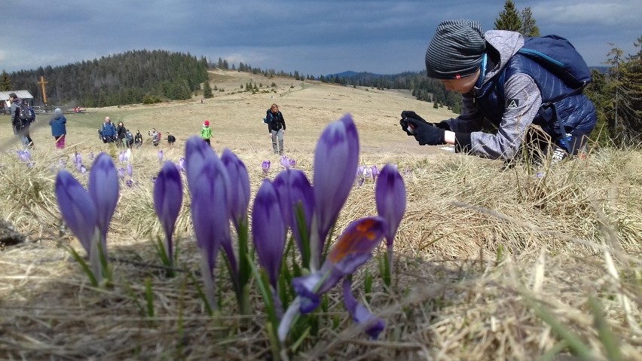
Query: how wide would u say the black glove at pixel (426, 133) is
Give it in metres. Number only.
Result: 0.07
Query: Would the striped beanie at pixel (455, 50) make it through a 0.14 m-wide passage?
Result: no
